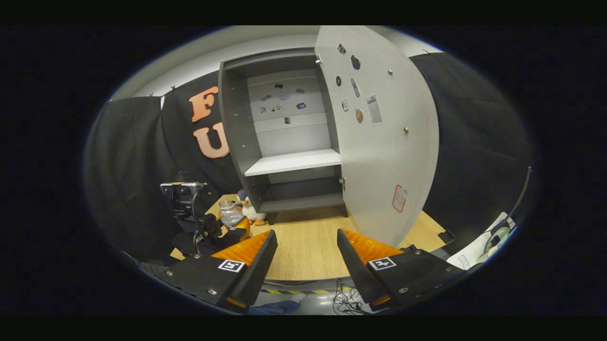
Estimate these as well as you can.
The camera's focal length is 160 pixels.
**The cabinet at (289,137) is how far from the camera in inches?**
About 34.6 inches

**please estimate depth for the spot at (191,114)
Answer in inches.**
About 33.2 inches

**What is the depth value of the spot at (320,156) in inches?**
About 27.4 inches

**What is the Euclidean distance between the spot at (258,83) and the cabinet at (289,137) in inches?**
About 17.3 inches

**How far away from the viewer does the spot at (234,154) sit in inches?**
About 20.2 inches

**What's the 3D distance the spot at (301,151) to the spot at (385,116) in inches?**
About 29.1 inches

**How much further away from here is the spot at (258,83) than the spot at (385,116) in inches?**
About 20.7 inches

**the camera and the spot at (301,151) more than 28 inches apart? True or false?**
True

